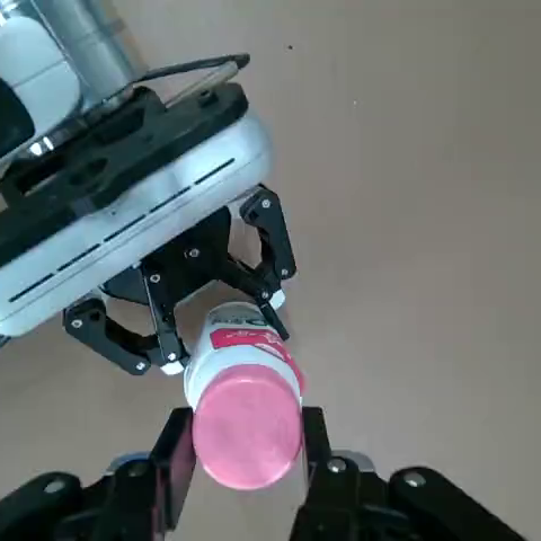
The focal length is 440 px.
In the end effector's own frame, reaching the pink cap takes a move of 0 cm to the left, 1 cm up and 1 cm back.
